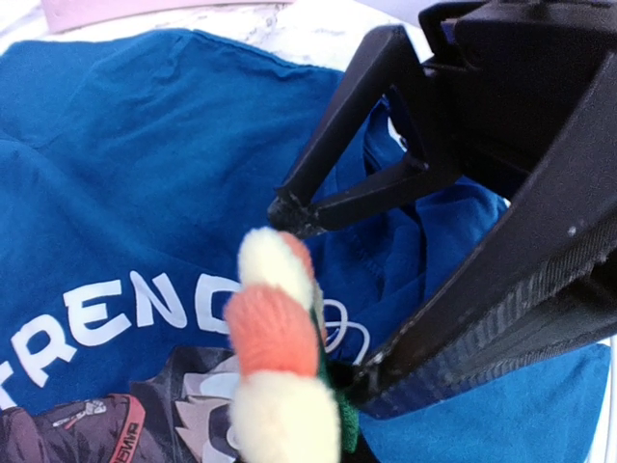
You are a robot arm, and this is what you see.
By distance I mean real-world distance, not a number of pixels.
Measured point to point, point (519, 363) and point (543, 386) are 15.1 centimetres apart.
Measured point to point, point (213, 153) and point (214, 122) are 2.6 centimetres apart.
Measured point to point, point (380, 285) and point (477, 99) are 9.3 centimetres apart.
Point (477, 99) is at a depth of 9.0 centimetres.
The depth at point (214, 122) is 18.5 centimetres.
